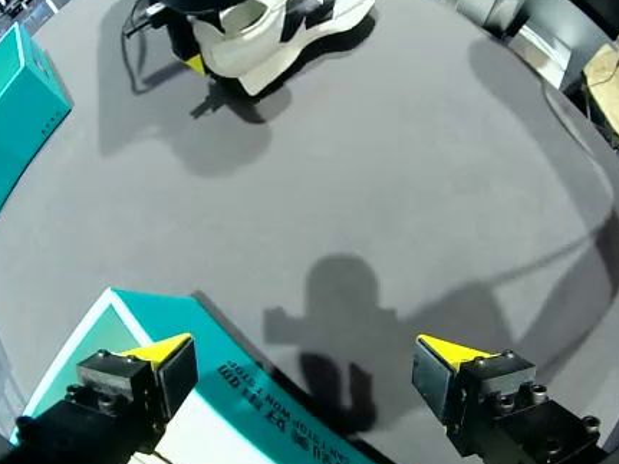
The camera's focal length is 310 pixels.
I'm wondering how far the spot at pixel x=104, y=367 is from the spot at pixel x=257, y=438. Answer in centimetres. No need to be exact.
12
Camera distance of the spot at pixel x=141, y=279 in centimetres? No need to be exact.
30
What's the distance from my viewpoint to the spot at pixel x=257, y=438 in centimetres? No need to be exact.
15
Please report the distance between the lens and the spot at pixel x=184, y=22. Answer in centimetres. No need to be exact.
23
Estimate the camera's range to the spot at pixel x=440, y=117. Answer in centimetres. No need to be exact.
34
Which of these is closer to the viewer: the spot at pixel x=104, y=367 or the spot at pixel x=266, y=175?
spot at pixel x=104, y=367
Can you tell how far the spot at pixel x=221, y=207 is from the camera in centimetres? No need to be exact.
32
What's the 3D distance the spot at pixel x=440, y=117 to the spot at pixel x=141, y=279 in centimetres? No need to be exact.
41
